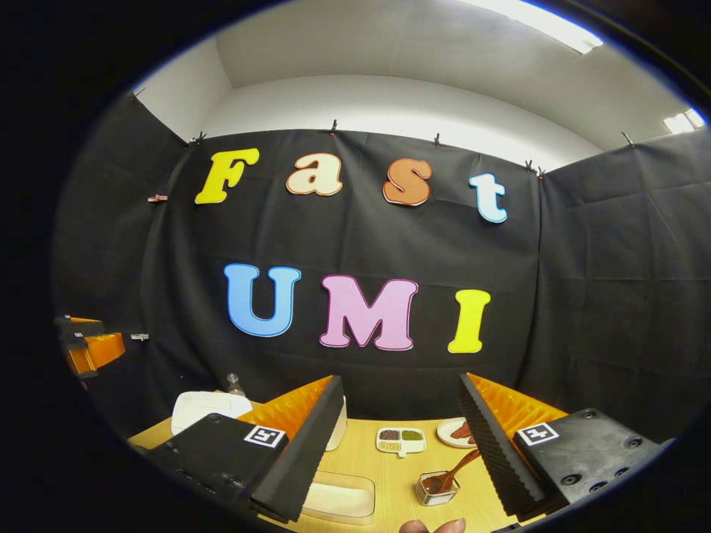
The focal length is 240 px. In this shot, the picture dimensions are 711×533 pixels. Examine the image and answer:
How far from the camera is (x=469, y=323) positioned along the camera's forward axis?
0.844 metres

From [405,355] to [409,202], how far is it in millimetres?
698

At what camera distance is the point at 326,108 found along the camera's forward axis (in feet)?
3.401

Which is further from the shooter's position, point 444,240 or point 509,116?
point 509,116

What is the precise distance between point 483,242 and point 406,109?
108.1cm

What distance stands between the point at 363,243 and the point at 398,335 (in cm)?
42.1

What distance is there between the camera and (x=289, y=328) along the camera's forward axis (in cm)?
87.5

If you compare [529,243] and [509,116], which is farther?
[509,116]

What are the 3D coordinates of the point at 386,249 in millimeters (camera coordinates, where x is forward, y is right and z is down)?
(895, 116, -72)

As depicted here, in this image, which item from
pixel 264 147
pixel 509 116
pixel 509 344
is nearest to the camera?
pixel 509 344

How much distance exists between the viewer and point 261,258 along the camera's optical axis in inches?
35.87

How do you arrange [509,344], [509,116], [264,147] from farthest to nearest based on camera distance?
[509,116]
[264,147]
[509,344]

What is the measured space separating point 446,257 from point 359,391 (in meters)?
0.707

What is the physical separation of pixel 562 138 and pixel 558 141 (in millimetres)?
155

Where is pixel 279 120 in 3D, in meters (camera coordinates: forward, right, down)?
(0.964, -0.438, -0.846)

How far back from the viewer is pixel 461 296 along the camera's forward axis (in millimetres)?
860

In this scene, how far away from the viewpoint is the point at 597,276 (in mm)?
545

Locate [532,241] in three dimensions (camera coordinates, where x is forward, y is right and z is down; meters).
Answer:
(0.907, 0.840, -0.145)

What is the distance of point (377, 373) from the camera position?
83.5 cm

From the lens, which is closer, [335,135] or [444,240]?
[444,240]

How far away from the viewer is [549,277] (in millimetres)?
793

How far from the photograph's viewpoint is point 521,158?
3.492 ft

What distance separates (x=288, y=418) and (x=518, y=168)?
1.470m
